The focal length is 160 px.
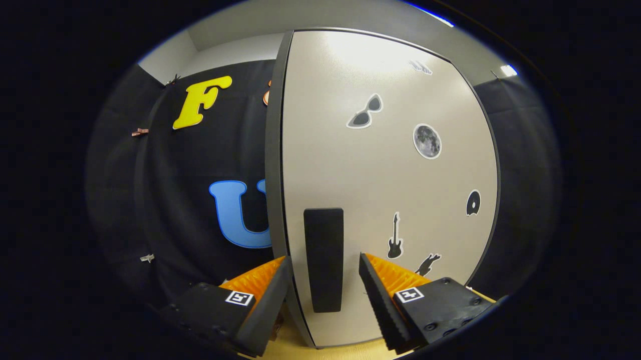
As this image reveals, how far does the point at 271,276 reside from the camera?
0.10 meters

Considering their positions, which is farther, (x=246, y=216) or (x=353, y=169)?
(x=246, y=216)

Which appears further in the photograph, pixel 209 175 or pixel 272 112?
pixel 209 175

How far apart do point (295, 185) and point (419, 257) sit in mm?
175

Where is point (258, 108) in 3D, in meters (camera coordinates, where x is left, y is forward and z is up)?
(0.275, 0.570, 0.371)

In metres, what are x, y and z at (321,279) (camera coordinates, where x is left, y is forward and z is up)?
(0.003, 0.144, -0.110)

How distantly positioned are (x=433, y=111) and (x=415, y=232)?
0.575ft

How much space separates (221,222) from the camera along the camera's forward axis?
1.679ft

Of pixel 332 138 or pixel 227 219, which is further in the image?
pixel 227 219

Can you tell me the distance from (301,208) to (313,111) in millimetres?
108

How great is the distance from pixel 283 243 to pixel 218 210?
20.31 inches

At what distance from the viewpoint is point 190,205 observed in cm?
49.6

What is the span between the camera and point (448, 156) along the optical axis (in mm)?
159

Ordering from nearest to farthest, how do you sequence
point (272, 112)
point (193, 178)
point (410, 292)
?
point (410, 292) < point (272, 112) < point (193, 178)

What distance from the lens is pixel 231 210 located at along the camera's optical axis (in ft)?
1.73

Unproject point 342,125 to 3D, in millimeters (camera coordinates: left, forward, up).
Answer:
(-18, 147, 68)

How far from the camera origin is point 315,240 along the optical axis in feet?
0.47

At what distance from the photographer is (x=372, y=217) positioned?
15.2cm

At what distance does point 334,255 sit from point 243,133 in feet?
2.01

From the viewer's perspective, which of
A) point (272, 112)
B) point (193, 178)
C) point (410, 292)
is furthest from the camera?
point (193, 178)

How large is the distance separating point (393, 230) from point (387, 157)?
0.09 m

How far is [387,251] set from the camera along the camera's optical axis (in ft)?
0.51

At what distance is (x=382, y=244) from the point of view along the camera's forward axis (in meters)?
0.15
